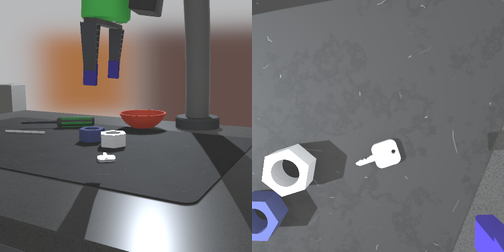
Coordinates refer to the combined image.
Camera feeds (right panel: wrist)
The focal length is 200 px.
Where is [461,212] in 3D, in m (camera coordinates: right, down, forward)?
(0.083, 0.086, 0.201)

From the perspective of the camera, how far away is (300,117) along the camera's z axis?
0.192m

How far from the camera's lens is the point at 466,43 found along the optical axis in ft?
0.584

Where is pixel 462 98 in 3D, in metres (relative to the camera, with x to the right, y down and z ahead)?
(0.078, -0.025, 0.185)

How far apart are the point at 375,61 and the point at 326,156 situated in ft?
0.327

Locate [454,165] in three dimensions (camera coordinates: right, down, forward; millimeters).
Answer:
(74, 38, 194)

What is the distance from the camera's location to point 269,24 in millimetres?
181

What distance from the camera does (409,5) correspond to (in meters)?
0.175

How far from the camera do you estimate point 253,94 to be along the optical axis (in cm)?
19.0

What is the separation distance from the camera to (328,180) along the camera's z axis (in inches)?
7.86

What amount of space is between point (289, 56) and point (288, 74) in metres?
0.016

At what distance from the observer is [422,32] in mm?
178

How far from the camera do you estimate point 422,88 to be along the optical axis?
0.185 m

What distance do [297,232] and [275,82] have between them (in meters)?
0.151

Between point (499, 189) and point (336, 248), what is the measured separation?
0.175 m

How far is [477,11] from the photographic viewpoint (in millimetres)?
174
